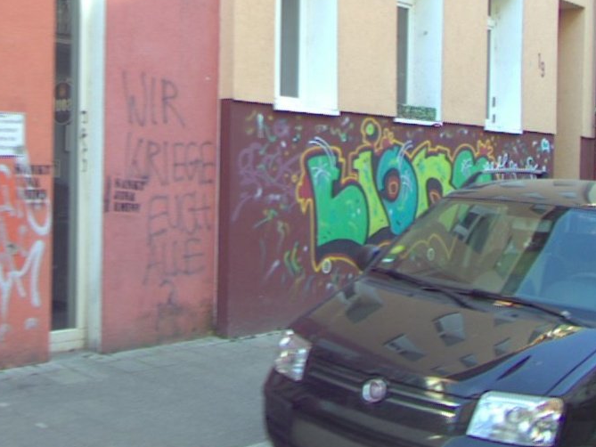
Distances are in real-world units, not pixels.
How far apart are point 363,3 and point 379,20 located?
288mm

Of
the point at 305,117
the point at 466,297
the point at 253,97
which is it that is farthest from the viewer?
the point at 305,117

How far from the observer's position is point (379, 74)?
9284mm

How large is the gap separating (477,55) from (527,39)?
1.79 metres

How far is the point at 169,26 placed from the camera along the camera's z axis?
7062 mm

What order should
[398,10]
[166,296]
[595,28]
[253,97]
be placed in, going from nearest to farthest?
[166,296] → [253,97] → [398,10] → [595,28]

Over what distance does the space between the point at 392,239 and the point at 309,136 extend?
11.1 ft

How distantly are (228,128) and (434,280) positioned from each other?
338cm

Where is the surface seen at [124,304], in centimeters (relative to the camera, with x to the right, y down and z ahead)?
(-134, 62, 683)

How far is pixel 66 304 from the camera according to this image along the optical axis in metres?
6.57

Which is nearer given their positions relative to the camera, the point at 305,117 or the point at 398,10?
the point at 305,117

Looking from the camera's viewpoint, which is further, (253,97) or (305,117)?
(305,117)

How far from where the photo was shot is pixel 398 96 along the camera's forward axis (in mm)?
9574

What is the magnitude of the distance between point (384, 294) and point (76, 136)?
3.14 meters

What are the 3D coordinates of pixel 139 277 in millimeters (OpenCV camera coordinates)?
(-1245, 412, 6917)

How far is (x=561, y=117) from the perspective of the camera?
13007 millimetres

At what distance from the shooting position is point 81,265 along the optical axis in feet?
21.8

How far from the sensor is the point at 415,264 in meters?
4.83

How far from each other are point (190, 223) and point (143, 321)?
90cm

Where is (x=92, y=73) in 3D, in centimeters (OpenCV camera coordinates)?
(-157, -112, 666)

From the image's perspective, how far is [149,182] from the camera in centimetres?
698

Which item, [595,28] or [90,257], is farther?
[595,28]

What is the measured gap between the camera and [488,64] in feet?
36.5
